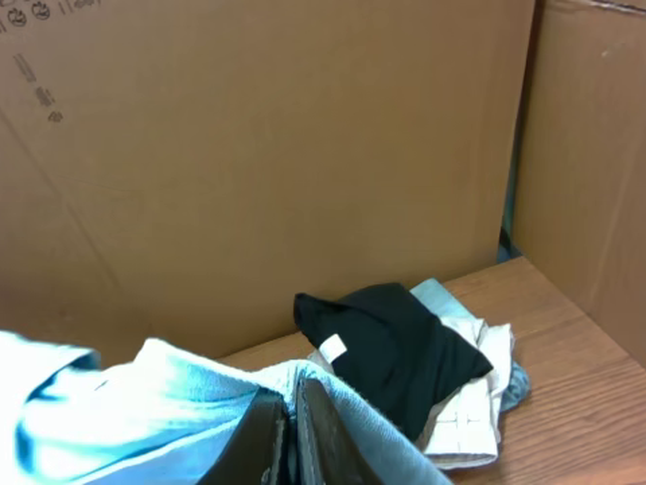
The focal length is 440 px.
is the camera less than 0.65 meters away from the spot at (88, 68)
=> yep
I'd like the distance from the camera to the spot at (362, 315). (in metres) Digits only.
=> 0.631
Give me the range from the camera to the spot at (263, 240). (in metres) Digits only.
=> 0.674
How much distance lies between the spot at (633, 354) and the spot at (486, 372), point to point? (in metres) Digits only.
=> 0.246
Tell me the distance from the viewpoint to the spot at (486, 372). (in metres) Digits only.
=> 0.593
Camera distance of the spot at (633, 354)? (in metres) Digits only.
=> 0.666
